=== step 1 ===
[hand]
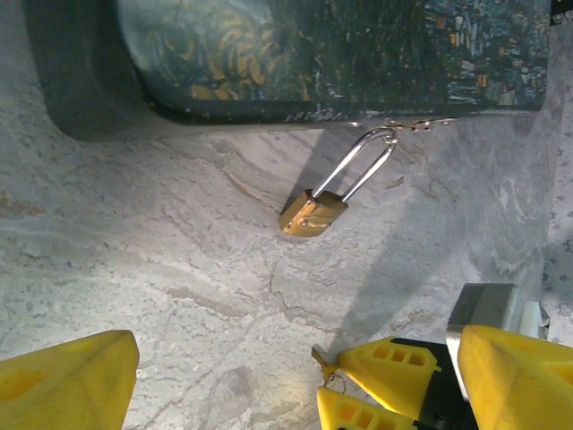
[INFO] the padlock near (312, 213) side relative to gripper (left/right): right
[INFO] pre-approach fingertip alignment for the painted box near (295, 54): right: 0.0 inches and up: 2.7 inches
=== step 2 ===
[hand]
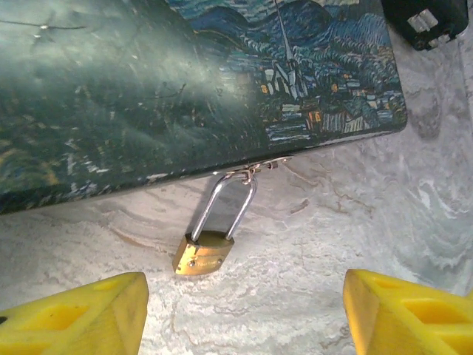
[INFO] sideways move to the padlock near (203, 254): left: 0.8 inches
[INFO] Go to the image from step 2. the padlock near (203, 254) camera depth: 6.3 inches
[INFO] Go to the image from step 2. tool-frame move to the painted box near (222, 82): left: 0.3 inches, up: 2.2 inches and forward: 1.6 inches
